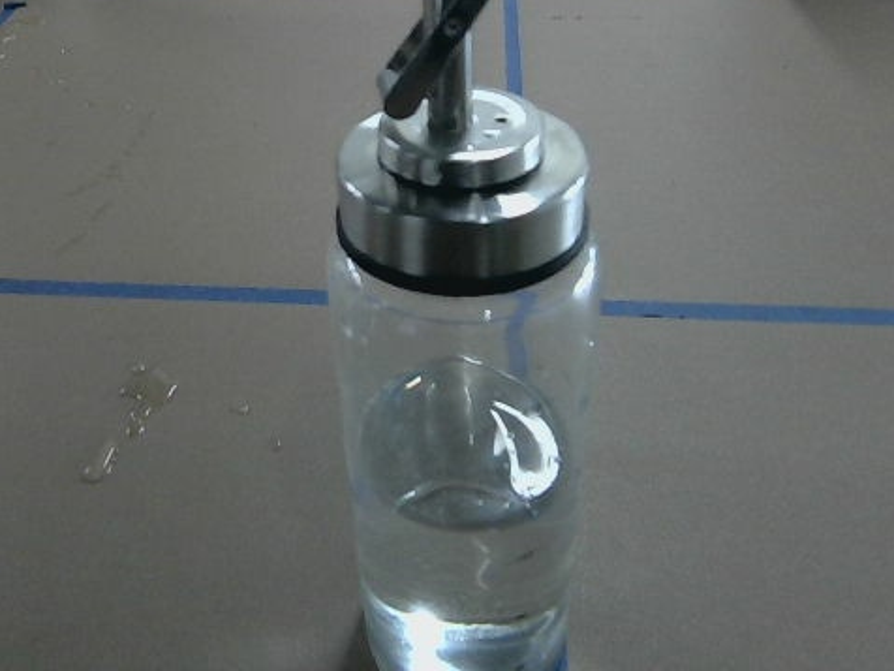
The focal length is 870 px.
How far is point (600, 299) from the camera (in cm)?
38.6
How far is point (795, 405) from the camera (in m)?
0.331
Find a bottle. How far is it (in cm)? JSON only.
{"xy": [464, 252], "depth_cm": 15.7}
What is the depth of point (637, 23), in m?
0.631
